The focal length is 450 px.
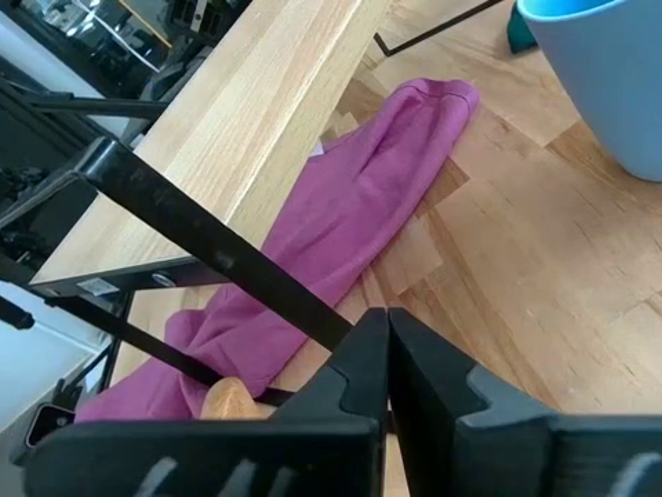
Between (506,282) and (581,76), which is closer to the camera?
(581,76)

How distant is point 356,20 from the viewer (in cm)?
15.6

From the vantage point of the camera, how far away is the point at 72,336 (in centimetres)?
317.3

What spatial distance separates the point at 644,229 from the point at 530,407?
0.586 feet

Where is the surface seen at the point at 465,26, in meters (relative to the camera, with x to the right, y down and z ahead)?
(0.132, -0.217, 0.431)

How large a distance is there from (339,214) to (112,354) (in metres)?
0.330

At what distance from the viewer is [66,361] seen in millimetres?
3248

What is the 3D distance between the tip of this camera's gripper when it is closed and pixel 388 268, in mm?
184

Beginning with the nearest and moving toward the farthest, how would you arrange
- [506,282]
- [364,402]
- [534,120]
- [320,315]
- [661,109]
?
1. [364,402]
2. [320,315]
3. [661,109]
4. [506,282]
5. [534,120]

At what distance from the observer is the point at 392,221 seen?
0.308m

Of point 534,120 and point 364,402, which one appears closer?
point 364,402

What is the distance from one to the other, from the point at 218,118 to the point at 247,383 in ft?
0.563

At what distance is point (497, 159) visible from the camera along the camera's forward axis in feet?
0.938

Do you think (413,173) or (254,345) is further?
(413,173)

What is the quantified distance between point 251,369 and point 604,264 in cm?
20.9

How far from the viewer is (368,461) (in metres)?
0.035

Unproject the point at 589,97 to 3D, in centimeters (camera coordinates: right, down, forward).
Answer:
(10.5, -6.1, 17.6)

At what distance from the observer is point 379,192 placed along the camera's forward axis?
0.331 meters

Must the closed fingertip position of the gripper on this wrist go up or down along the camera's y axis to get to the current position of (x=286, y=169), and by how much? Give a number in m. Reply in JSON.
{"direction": "up", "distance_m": 0.041}

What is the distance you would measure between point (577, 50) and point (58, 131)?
2.310 ft

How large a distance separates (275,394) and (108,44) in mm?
3690

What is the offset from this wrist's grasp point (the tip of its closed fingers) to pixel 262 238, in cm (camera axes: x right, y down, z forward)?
(-3.3, -2.1, 1.3)

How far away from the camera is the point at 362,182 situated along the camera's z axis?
0.346m

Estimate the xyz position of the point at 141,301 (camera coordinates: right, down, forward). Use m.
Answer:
(-0.225, 0.063, 0.539)

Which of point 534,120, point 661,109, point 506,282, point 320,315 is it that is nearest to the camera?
point 320,315

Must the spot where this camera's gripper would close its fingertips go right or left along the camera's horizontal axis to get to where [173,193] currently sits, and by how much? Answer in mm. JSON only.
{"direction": "left", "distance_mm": 49}

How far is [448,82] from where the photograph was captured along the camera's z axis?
0.342 metres
